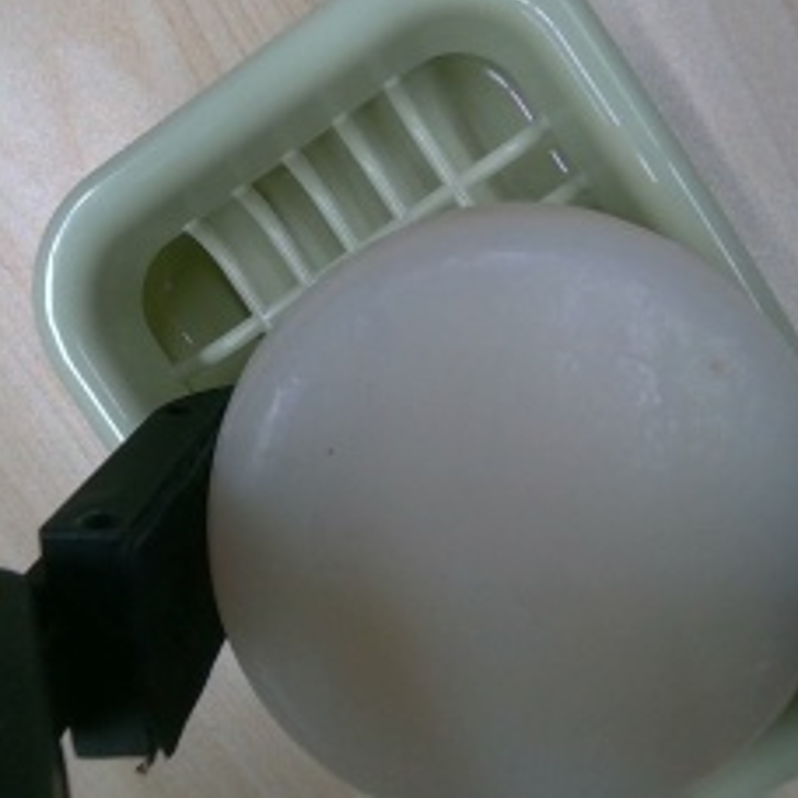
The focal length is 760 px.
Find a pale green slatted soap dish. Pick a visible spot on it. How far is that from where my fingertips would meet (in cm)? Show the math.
Where the fingertips would meet: at (485, 421), depth ≈ 11.2 cm
Pale green slatted soap dish: at (446, 96), depth ≈ 11.5 cm
Ahead = object depth − fingertip depth = 11.5 − 11.2 = 0.3 cm
Right of the fingertips ≈ -0.6 cm
Down from the fingertips ≈ -4.9 cm
Total distance = √(ahead² + right² + down²) = √(0.3² + (-0.6)² + (-4.9)²) = 4.9 cm
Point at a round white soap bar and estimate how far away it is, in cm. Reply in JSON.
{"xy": [526, 526], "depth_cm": 7.2}
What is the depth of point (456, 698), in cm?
7.5
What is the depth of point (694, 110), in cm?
12.3
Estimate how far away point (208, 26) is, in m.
0.127
